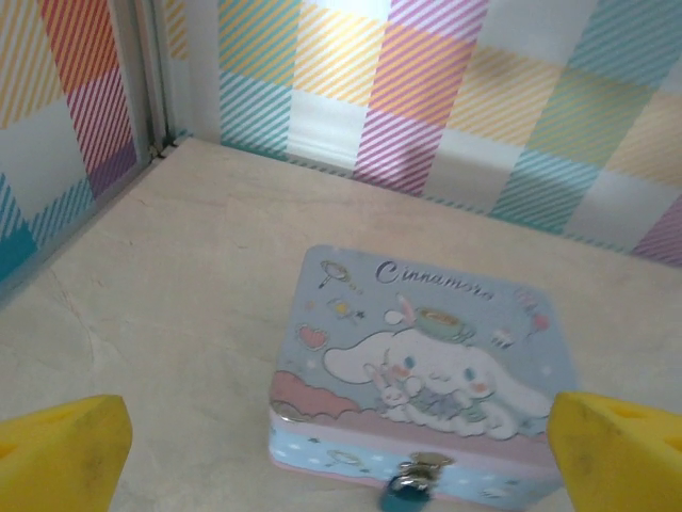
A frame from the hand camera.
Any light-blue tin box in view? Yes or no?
Yes.
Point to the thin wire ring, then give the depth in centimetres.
Not in view.
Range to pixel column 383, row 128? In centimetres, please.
47.4cm.
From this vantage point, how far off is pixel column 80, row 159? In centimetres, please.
43.2cm.
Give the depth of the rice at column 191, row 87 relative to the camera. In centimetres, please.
No rice in view.
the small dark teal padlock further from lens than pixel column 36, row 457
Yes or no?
Yes.
